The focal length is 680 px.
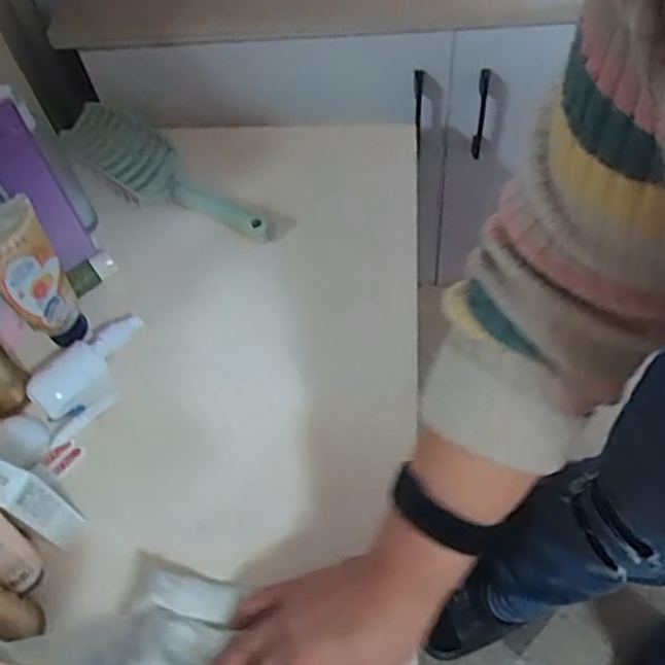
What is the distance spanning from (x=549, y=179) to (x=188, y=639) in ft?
1.194

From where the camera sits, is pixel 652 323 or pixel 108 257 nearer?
pixel 652 323

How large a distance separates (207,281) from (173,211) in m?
0.075

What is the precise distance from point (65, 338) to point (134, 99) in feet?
0.997

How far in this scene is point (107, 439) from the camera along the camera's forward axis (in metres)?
0.558

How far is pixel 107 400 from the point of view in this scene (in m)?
0.571

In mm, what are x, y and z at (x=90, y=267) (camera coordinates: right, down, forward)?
(-218, -59, 614)

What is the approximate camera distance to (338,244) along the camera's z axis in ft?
2.369

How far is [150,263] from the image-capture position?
665 millimetres

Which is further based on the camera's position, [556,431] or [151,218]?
[151,218]

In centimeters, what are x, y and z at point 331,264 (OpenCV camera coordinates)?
(-0.1, -7.3, 72.7)

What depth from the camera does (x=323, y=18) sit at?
852 mm

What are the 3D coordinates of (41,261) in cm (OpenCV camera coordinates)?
(-22.5, -5.5, 52.7)

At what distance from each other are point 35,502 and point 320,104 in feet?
1.621

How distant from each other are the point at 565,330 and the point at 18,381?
0.426 m

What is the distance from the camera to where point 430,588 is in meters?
0.395

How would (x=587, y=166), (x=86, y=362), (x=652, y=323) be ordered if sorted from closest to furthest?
(x=587, y=166), (x=652, y=323), (x=86, y=362)

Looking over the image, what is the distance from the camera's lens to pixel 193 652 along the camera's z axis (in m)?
0.448

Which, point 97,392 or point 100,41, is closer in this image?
point 97,392

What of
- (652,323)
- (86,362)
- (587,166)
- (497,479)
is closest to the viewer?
(587,166)

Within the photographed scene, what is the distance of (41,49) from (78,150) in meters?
0.249

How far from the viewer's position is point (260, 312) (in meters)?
0.709

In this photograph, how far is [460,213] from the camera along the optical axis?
2.605ft
